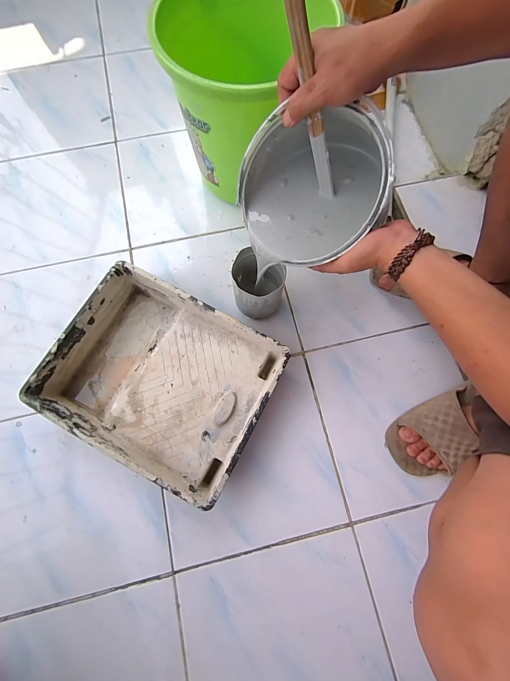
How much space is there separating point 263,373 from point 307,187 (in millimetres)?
313

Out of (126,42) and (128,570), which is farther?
(126,42)

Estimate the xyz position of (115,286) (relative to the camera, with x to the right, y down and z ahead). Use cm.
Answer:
(-26.1, -10.2, 50.4)

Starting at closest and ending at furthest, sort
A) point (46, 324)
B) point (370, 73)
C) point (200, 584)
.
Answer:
point (370, 73) < point (200, 584) < point (46, 324)

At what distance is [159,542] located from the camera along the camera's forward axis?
1.474 ft

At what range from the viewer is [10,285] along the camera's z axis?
1.866 ft

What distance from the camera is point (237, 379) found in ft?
1.550

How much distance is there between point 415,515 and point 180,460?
0.406m

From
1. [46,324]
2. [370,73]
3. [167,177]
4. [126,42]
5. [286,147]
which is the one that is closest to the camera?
[370,73]

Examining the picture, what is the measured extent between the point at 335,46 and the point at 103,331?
525mm

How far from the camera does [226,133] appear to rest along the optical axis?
421mm

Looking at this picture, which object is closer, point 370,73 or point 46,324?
point 370,73

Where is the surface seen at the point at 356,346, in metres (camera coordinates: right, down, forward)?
(0.197, 0.012, 0.524)

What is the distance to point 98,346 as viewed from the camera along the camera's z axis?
1.732ft

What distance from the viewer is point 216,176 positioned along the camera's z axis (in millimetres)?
531

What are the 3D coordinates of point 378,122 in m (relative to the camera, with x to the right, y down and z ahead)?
(0.130, -0.228, 0.281)

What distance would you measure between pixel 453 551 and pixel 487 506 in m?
0.043

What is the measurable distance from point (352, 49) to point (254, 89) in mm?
160

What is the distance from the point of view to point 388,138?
282mm

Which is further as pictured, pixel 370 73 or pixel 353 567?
pixel 353 567

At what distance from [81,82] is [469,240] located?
1011mm

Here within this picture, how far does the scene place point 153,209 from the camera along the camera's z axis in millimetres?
607

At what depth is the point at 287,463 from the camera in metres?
0.478
